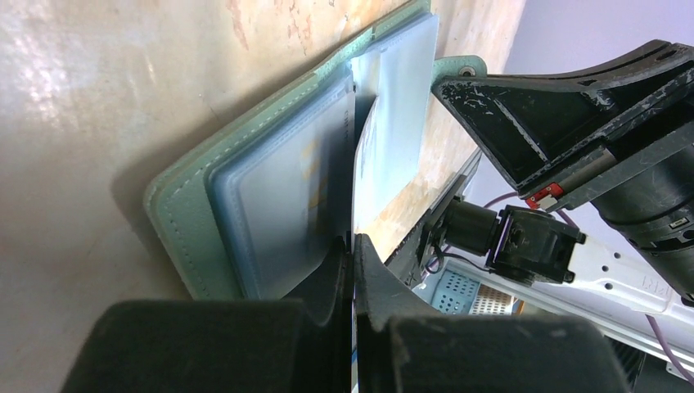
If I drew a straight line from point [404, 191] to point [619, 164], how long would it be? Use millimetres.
133 millimeters
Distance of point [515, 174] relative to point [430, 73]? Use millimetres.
84 millimeters
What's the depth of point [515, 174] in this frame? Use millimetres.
215 millimeters
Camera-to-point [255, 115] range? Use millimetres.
87 millimeters
